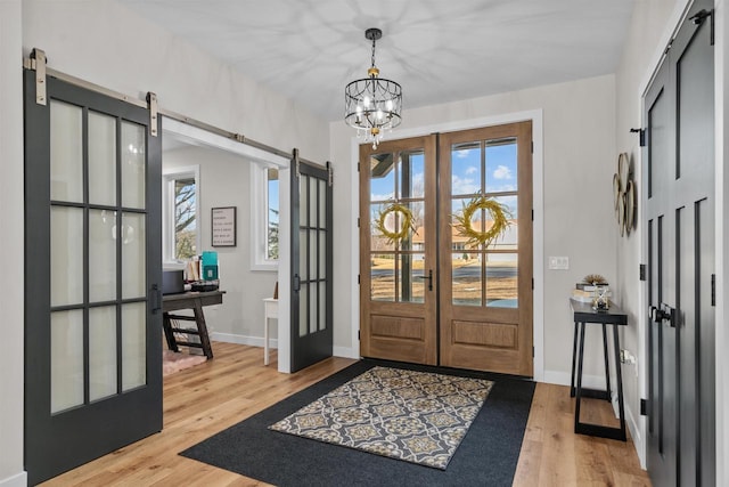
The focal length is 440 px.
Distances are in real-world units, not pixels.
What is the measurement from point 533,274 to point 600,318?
129 cm

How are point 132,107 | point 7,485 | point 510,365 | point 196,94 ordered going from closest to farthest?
1. point 7,485
2. point 132,107
3. point 196,94
4. point 510,365

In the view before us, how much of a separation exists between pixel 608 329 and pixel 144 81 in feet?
12.9

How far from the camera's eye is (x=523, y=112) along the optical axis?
4.12 meters

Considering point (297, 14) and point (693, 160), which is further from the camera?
point (297, 14)

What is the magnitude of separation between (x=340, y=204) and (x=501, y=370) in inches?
94.2

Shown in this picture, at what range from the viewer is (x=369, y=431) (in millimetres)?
2912

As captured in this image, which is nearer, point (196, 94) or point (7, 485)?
point (7, 485)

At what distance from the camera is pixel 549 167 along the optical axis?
4031mm

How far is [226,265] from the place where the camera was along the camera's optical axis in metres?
5.85

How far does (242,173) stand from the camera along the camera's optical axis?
18.7ft

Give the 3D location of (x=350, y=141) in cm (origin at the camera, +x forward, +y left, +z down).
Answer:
(494, 16, -113)

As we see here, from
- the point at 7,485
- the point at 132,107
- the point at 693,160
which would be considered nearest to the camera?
the point at 693,160

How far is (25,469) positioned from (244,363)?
8.44ft

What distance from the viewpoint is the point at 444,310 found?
443 cm

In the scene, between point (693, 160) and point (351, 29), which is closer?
point (693, 160)

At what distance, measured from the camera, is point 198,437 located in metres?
2.85

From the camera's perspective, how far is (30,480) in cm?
221

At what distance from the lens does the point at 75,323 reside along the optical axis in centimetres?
245

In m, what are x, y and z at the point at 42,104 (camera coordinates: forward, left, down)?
(2.26, 1.64, -0.71)

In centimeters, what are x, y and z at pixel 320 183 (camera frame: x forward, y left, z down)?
(485, 48, -66)

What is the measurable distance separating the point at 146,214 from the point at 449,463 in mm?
2377

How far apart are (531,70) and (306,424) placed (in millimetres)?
3274
